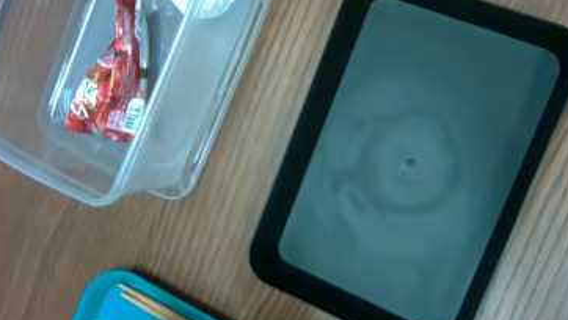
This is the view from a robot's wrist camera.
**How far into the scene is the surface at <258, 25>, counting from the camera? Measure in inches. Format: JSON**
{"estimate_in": 18.6}

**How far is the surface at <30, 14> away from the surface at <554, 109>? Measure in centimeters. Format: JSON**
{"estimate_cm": 48.6}

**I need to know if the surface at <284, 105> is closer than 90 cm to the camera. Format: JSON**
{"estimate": true}

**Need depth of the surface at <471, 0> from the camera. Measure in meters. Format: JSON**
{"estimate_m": 0.400}

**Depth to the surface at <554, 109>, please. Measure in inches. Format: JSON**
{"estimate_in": 14.7}

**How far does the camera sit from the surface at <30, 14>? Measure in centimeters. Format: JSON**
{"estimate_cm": 52.6}

